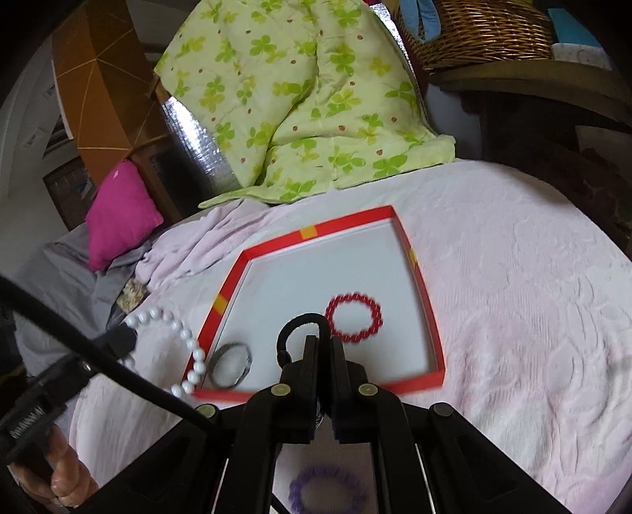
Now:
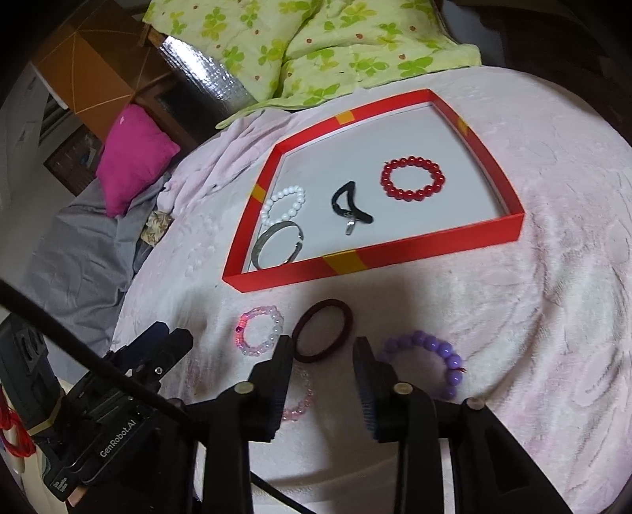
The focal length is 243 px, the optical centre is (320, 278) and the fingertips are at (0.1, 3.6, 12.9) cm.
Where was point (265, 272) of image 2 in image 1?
[217, 389]
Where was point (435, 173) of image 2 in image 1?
[375, 314]
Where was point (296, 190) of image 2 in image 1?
[253, 310]
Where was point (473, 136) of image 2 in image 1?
[418, 271]
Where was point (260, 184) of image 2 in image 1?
[223, 293]
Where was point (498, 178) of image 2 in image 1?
[431, 323]
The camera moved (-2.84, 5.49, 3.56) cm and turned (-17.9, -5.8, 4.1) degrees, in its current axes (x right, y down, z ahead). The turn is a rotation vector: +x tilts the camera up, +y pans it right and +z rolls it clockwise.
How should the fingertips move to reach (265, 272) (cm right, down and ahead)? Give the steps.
Same point in image 1: (217, 389)
Lens distortion: too large to triangulate
Depth: about 20.6 cm
Right of the camera = (x - centre x) * depth / focal length = (265 - 320) * 20.6 / 243 = -4.7 cm
Down from the camera = (y - centre y) * depth / focal length = (272 - 278) * 20.6 / 243 = -0.5 cm
Offset = (right, down, depth) - fingertips = (-4.7, -0.5, 20.6) - (0.1, 3.6, 12.9) = (-4.8, -4.1, 7.7) cm
Would closing now pinch that exact spot? no
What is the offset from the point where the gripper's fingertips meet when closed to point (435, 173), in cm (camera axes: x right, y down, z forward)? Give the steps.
Same point in image 1: (375, 314)
Lens distortion: too large to triangulate
Depth: about 19.2 cm
Right of the camera: about 10.6 cm
Down from the camera: about -9.8 cm
Offset = (right, down, depth) - fingertips = (10.6, -9.8, 19.2) - (0.1, 3.6, 12.9) = (10.5, -13.4, 6.3) cm
Would closing now pinch that exact spot? no
